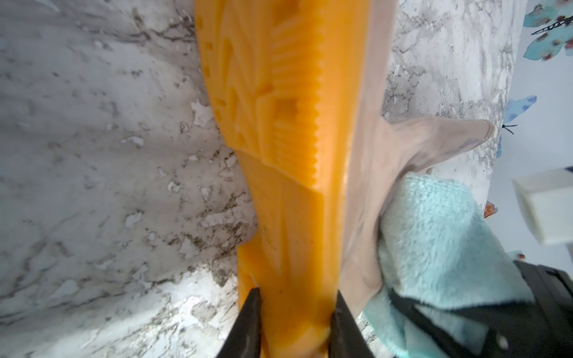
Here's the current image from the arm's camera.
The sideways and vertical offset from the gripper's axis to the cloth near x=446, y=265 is 11.5 cm right and 2.8 cm down.
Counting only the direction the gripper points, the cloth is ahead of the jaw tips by 4.3 cm.
